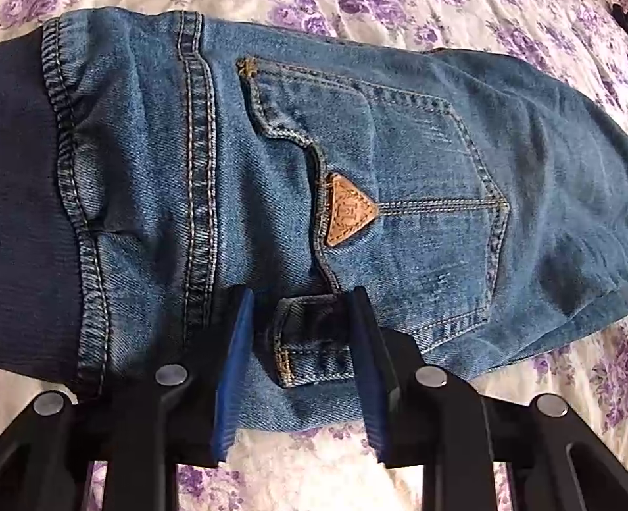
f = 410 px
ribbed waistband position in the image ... column 10, row 191
